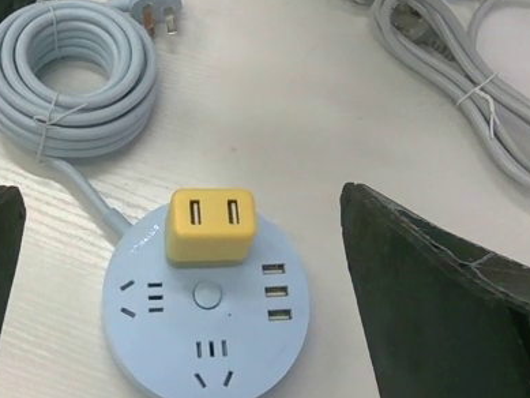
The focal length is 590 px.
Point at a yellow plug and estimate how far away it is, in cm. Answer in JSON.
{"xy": [211, 225], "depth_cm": 27.3}
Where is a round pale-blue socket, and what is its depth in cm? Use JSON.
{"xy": [209, 352], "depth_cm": 29.0}
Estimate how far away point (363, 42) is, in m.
0.426
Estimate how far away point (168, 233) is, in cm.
28.3
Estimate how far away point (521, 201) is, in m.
0.378
